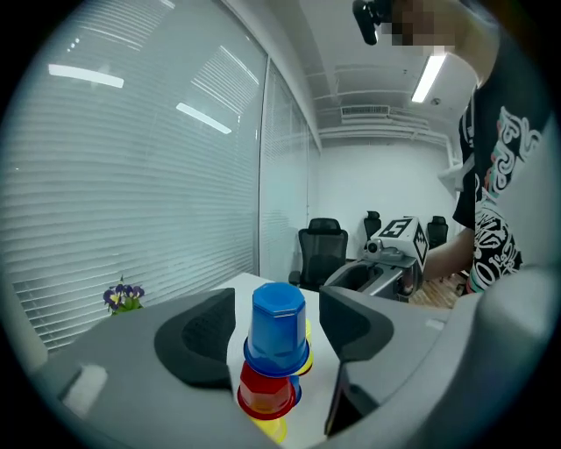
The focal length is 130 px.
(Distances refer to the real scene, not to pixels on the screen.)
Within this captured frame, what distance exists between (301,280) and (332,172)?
2.35 m

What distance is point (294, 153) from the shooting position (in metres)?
1.22

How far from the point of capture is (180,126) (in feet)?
1.02

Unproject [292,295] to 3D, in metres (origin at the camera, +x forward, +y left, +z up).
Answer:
(0.096, -0.009, -0.057)

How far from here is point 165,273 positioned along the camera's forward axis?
1.036 ft

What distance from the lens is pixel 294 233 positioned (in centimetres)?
135.4

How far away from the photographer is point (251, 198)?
27.22 inches

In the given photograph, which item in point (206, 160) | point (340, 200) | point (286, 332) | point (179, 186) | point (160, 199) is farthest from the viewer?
point (340, 200)

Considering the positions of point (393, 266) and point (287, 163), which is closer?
point (393, 266)

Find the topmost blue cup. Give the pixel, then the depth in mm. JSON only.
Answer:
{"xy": [278, 327], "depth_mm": 82}

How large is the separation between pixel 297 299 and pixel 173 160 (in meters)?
0.49

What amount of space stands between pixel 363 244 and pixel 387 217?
72.8 centimetres

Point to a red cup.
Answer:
[265, 390]

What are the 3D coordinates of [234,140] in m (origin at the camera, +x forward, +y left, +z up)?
(0.536, 0.217, 0.383)

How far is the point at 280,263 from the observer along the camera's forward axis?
106.7cm

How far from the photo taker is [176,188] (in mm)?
345

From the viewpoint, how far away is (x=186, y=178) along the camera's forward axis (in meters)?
0.37

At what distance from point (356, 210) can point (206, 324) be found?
2926 millimetres

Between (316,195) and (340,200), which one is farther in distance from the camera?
(340,200)
